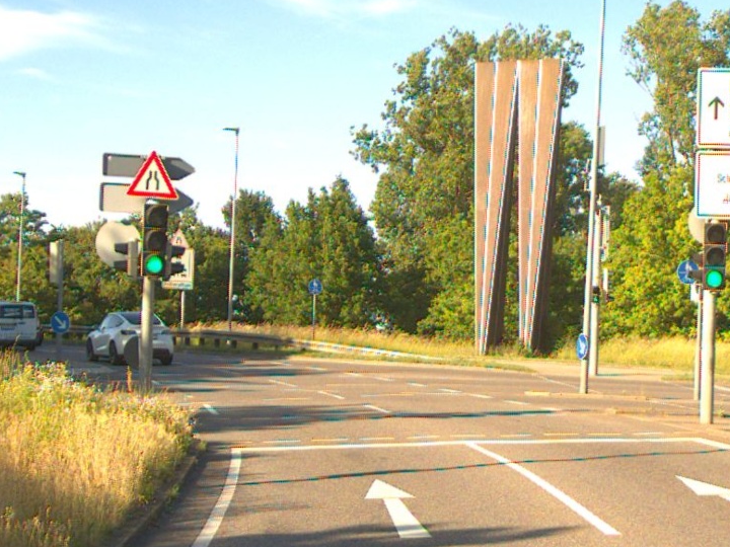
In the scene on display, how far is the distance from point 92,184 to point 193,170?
1672 mm

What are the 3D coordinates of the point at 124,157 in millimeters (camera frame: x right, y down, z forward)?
(-3877, -1771, 26805)

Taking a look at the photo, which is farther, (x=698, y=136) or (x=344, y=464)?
(x=698, y=136)

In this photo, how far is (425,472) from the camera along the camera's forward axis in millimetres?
18068

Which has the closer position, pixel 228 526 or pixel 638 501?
pixel 228 526

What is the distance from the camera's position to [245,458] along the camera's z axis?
20.7 metres

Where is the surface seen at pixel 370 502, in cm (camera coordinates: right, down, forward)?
(6, 204, 1523)

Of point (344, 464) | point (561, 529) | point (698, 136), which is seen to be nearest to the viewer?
point (561, 529)

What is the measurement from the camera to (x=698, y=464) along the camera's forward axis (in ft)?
62.0

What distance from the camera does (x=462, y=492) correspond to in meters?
16.1

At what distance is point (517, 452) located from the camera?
2071 cm

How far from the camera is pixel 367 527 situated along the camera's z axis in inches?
534

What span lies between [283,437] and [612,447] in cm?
534

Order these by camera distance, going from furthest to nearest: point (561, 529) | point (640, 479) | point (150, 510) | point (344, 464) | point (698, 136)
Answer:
point (698, 136)
point (344, 464)
point (640, 479)
point (150, 510)
point (561, 529)

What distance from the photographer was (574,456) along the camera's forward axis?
66.5 ft

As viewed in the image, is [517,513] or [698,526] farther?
[517,513]

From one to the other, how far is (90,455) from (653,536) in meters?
4.65

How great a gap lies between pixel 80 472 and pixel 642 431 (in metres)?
13.8

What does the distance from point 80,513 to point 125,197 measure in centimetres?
1541

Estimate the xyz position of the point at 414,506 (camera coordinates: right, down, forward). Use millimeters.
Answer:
(446, 2011, 14689)

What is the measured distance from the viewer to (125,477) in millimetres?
13722

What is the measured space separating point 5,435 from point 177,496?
2.57 meters

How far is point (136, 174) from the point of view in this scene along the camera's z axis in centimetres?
2629
